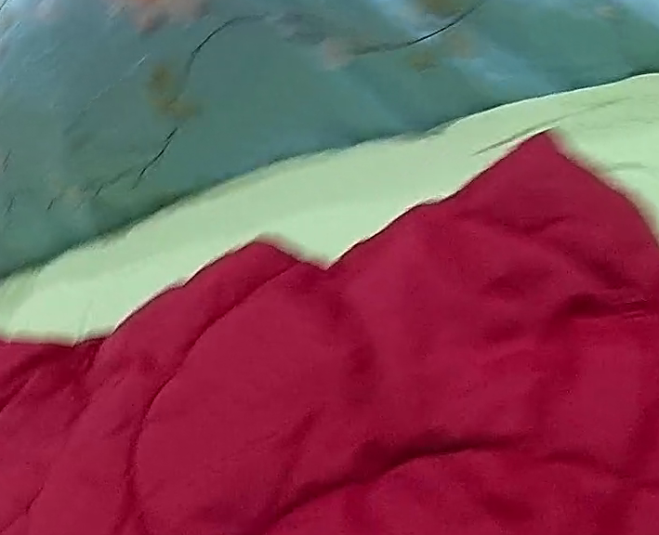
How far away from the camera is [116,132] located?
557 mm

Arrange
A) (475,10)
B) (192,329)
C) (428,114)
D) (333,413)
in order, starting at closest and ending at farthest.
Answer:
(333,413) < (192,329) < (475,10) < (428,114)

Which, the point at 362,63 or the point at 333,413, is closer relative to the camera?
the point at 333,413

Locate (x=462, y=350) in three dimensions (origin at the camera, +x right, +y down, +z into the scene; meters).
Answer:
(0.048, 0.029, 0.203)

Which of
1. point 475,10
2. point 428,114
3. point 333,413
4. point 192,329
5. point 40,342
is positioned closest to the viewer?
point 333,413

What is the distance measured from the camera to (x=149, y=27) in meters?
0.493

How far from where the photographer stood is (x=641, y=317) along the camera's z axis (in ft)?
0.612

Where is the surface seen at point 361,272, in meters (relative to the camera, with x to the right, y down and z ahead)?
(0.014, 0.002, 0.247)

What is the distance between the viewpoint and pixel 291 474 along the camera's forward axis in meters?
0.186

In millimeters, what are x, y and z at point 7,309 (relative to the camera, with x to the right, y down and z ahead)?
(-406, 33, 644)

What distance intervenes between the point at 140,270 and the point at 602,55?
47.4 cm

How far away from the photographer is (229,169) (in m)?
0.577

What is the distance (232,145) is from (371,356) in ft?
1.302

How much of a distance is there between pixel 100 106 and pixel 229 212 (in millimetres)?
180

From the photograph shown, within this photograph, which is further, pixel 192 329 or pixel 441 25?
pixel 441 25

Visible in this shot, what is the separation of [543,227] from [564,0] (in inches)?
12.62

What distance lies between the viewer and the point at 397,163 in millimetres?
497

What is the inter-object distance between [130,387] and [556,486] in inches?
7.81

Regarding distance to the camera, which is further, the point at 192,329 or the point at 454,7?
the point at 454,7

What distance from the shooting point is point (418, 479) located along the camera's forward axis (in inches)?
6.72

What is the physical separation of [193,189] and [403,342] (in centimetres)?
43.7

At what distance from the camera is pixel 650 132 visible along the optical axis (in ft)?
1.297

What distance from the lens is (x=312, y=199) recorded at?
1.656 ft
